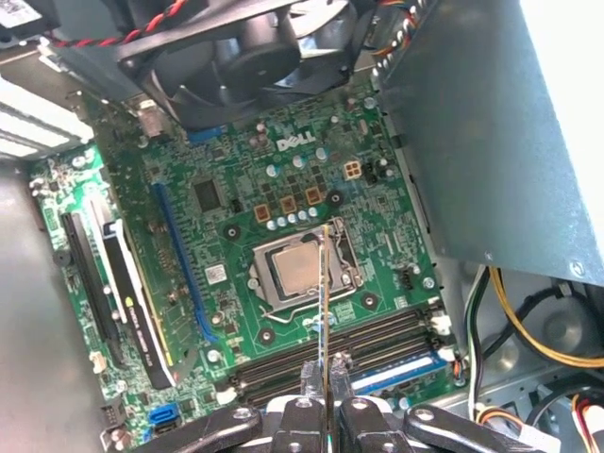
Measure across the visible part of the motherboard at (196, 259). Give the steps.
Actual size ≈ 24.5 cm
Endpoints: (65, 279), (418, 227)
Apparent size = √((418 - 65)² + (279 - 227)²) = 357 px
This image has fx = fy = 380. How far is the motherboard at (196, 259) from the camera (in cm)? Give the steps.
Depth = focal length × actual size / apparent size = 380 × 24.5 / 357 = 26.1 cm
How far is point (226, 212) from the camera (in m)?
0.258
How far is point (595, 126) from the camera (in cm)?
12.0
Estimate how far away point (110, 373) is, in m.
0.255
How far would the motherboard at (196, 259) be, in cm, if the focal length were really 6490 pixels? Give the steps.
Depth = focal length × actual size / apparent size = 6490 × 24.5 / 357 = 445.4 cm
